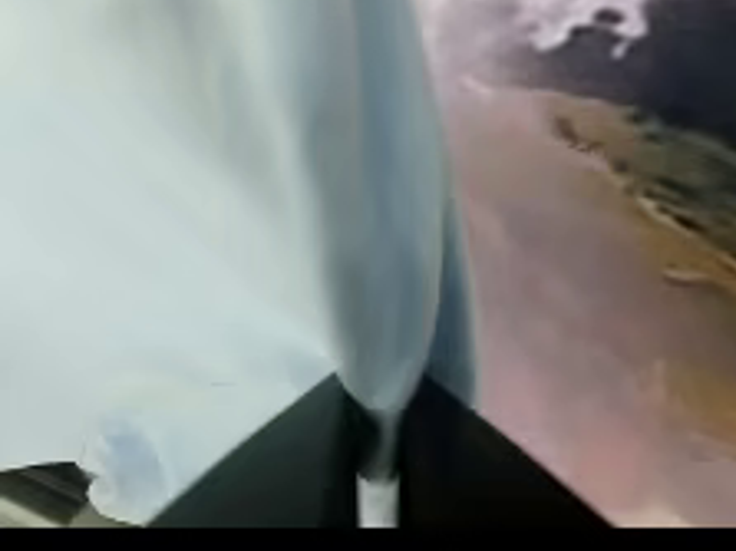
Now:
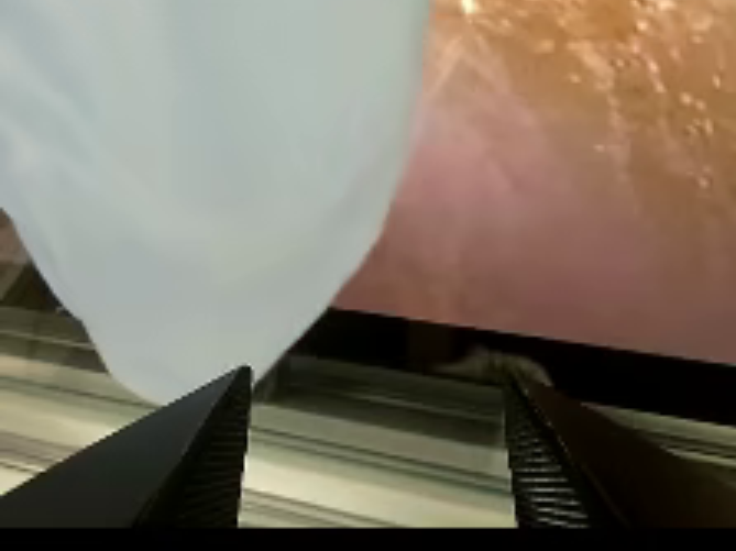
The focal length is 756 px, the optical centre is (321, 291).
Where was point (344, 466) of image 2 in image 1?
out of view
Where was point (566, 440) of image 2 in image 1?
on the gripper
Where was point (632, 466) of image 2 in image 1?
on the gripper
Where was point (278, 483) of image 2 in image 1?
out of view
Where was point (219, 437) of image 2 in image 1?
on the gripper
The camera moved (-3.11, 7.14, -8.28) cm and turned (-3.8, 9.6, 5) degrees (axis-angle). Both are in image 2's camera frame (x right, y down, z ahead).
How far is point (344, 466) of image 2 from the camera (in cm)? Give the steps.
Same point in image 1: out of view, so can't triangulate
Depth by eye: about 46.3 cm
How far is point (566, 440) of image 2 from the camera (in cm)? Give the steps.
Same point in image 1: it moves with the camera, so can't triangulate
Depth by eye: about 14.1 cm
